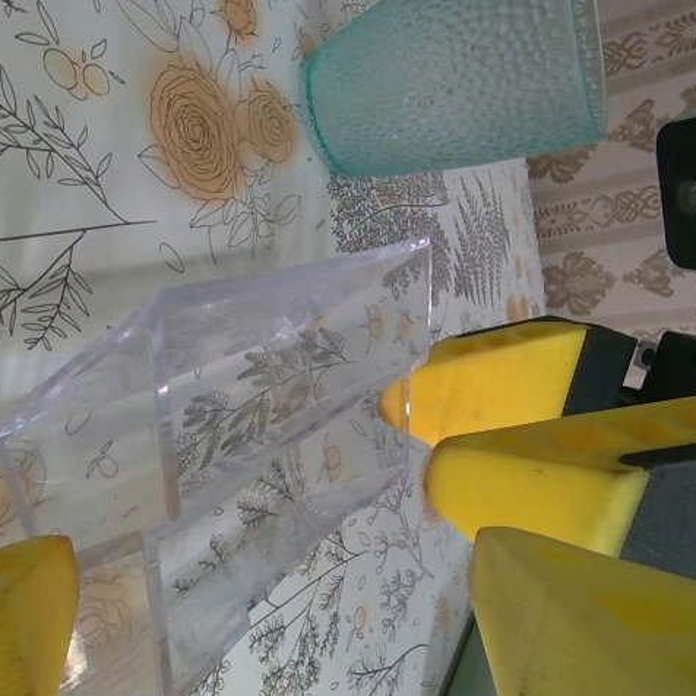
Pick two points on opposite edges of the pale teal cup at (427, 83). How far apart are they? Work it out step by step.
Real size ≈ 10.8 cm
Endpoints: (306, 96), (603, 66)
Size in pixels = √((603 - 306)² + (96 - 66)²) = 299 px
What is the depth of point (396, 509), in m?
0.27
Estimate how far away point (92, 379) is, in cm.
13.8
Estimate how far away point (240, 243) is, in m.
0.19
